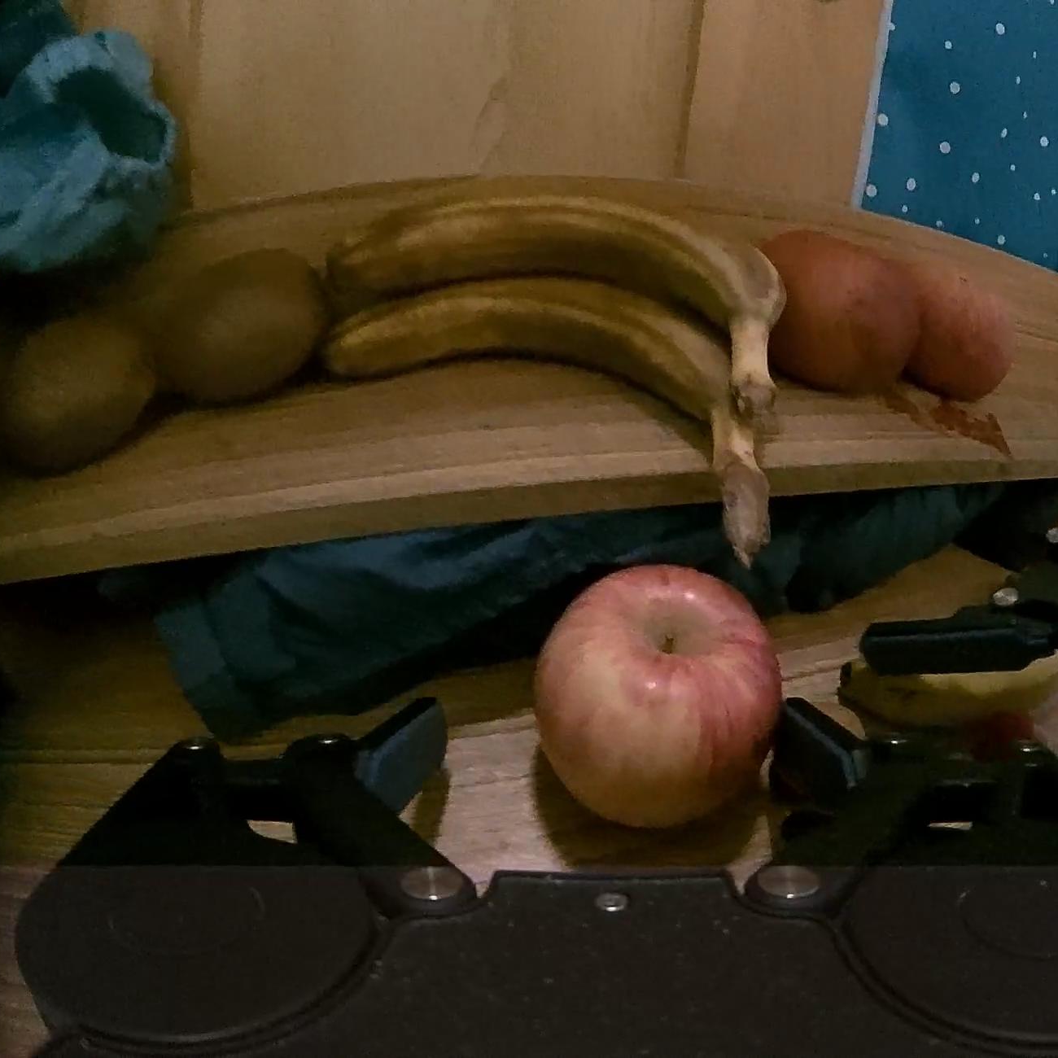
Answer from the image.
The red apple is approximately 5.7 cm in width.
